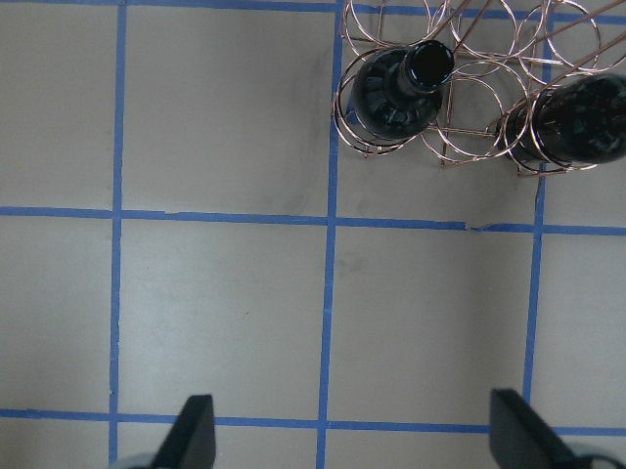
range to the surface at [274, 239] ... 51.8 cm
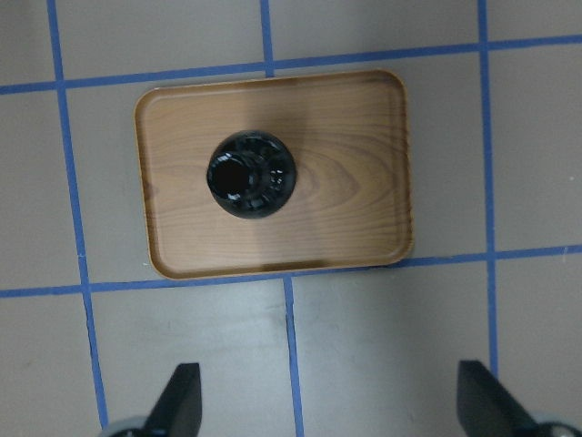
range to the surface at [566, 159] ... 48.7 cm
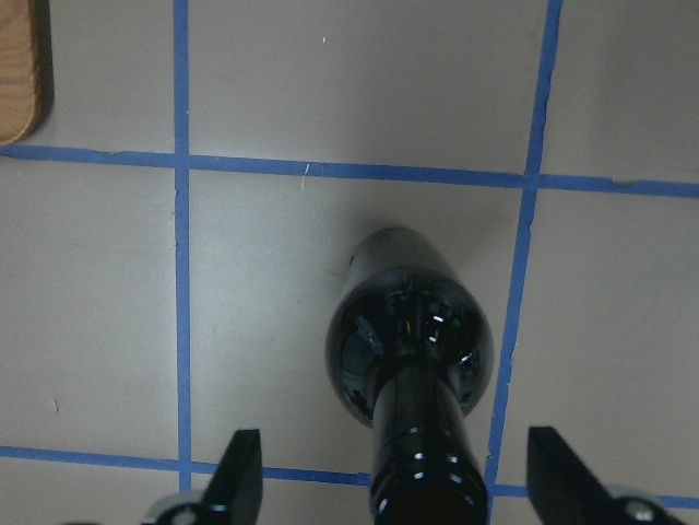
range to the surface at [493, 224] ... 35.2 cm
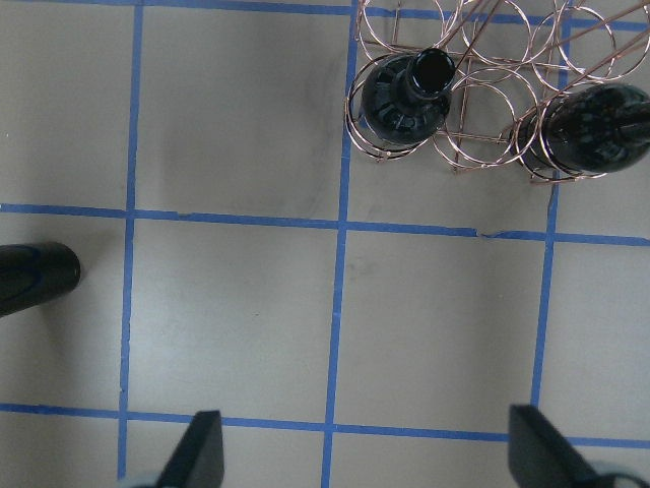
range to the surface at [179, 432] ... 55.6 cm
